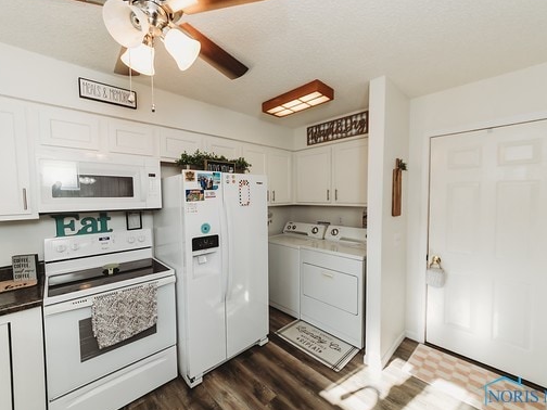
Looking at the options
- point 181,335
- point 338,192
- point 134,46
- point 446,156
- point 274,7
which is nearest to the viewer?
point 134,46

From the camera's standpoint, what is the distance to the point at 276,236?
3.28 meters

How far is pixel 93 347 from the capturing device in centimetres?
148

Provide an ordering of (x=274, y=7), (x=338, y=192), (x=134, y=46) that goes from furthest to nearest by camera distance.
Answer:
(x=338, y=192)
(x=274, y=7)
(x=134, y=46)

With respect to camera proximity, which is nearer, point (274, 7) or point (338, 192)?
point (274, 7)

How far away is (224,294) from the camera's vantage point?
1.96 m

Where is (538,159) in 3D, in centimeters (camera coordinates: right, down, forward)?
(197, -33, 183)

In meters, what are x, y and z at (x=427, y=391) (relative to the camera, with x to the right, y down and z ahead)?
(1.16, 1.41, 1.82)

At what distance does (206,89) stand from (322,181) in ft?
5.58

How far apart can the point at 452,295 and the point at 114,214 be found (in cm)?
318

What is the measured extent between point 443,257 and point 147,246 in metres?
2.75

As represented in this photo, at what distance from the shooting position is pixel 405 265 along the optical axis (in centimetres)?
243

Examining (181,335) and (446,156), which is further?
(446,156)

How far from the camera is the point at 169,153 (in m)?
2.14

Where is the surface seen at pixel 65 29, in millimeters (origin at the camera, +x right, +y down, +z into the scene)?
(-1207, -1014, 1332)

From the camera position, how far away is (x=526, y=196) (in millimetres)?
1881

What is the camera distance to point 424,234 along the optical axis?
7.68ft

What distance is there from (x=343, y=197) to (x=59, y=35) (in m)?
2.71

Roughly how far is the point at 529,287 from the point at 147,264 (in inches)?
121

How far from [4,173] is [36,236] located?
22.3 inches

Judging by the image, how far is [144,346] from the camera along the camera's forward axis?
1681 millimetres

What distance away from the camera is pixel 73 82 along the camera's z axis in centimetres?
166

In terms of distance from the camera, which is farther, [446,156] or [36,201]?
[446,156]
